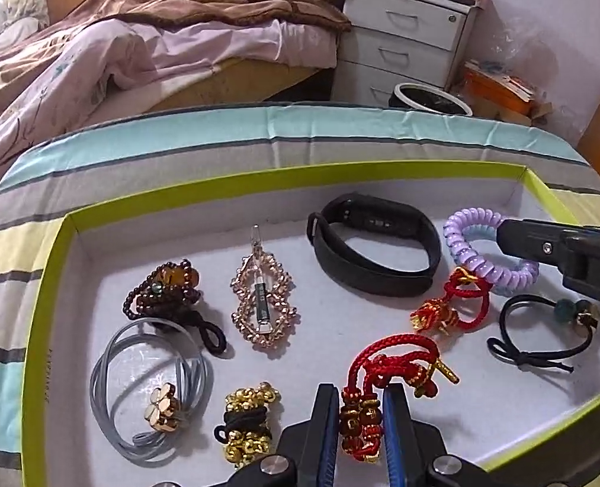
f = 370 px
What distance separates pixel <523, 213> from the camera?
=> 21.3 centimeters
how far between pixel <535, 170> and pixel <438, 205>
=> 14.4 centimeters
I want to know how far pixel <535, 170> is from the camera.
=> 27.0 centimeters
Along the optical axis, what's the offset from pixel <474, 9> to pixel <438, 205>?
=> -73.9 centimeters
